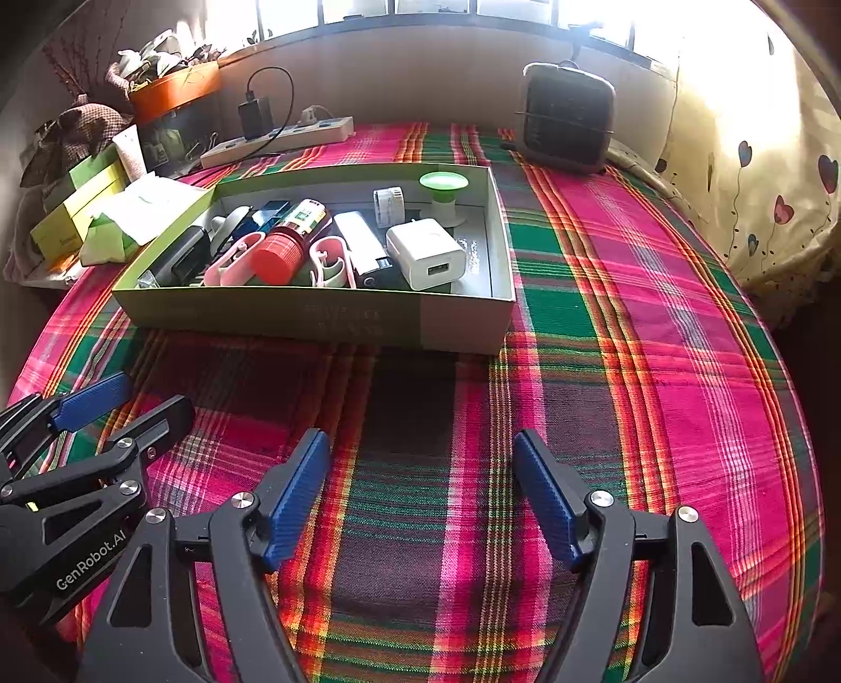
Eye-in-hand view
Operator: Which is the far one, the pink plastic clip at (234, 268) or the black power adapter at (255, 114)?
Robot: The black power adapter
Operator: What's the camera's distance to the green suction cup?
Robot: 19.4 cm
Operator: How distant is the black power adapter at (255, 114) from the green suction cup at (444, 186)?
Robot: 40.6 cm
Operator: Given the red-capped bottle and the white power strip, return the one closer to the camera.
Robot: The red-capped bottle
